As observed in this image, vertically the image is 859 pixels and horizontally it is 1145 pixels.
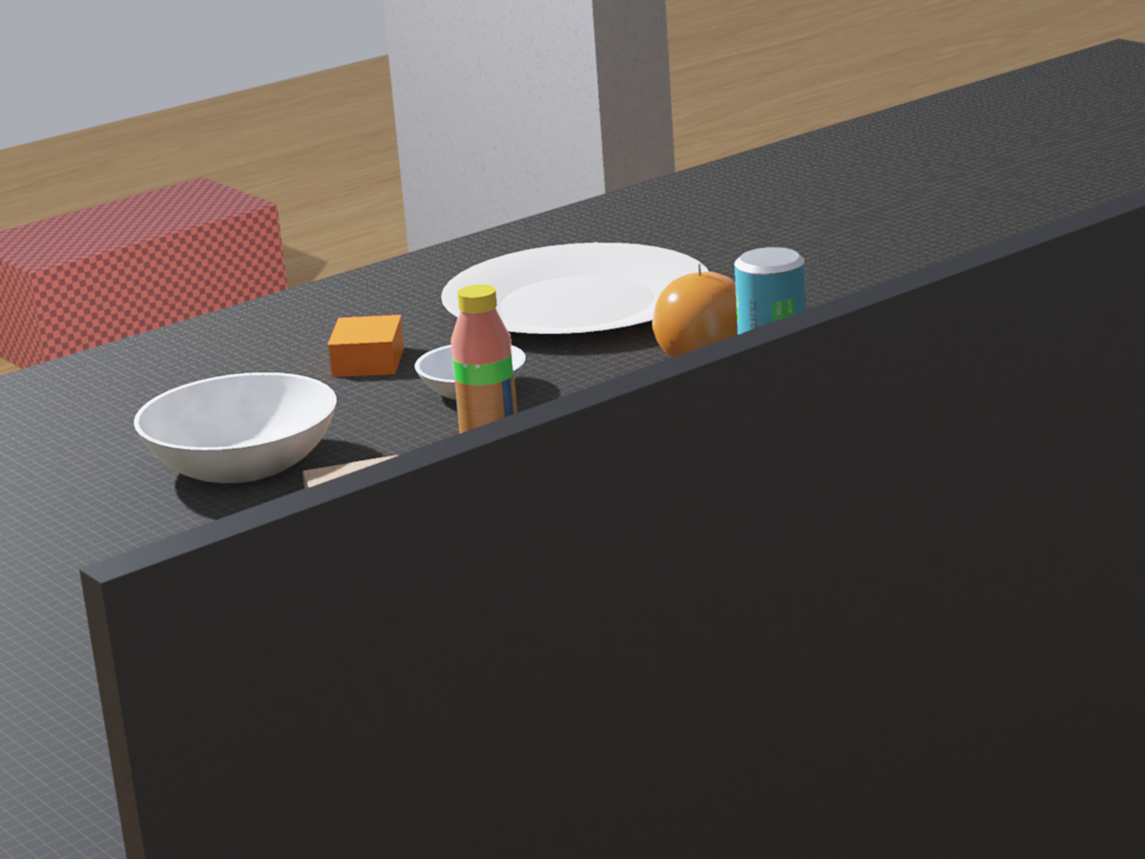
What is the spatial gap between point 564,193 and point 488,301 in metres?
1.838

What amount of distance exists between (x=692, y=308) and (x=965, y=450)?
2.087ft

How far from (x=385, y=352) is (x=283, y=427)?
0.503ft

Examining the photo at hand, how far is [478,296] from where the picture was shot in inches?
72.95

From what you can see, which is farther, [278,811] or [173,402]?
[173,402]

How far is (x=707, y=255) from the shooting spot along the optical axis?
230.6cm

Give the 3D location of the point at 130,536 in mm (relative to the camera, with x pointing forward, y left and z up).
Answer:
(1800, 325, -79)

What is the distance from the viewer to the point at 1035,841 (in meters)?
1.520

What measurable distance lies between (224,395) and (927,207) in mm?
783

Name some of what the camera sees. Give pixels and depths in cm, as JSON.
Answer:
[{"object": "bottle", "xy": [482, 360], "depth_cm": 186.3}, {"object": "plate", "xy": [575, 285], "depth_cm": 223.9}]

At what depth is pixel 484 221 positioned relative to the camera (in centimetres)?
387.1

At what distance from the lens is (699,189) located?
2.503 metres

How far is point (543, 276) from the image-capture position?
2.264 metres

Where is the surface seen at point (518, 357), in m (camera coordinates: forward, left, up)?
(2.022, 0.045, 0.059)

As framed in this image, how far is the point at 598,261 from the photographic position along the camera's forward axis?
2.277m

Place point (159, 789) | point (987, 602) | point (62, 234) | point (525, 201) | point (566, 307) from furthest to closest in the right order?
point (62, 234) → point (525, 201) → point (566, 307) → point (987, 602) → point (159, 789)

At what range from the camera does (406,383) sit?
205.1 cm

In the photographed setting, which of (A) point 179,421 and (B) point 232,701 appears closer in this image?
(B) point 232,701
